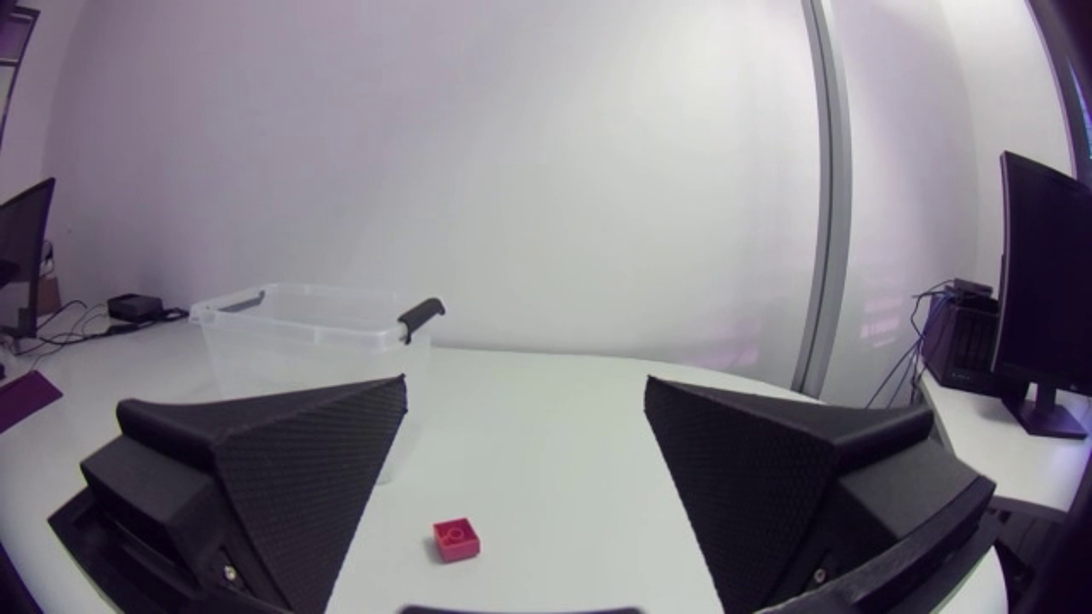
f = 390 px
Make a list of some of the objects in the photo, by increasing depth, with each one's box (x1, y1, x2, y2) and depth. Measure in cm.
- small red box: [433, 518, 479, 563]; 26.8 cm
- clear plastic bin: [189, 283, 444, 483]; 29.7 cm

